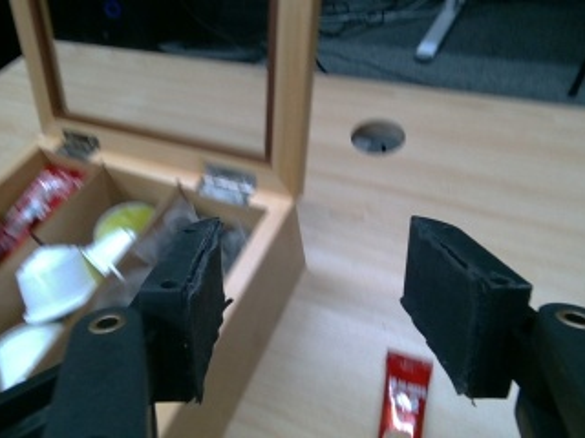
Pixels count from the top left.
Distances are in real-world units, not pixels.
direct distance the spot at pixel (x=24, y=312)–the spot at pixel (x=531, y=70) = 168.7 cm
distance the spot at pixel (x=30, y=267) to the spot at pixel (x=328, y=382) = 19.2 cm
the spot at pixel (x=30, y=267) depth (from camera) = 23.1 cm
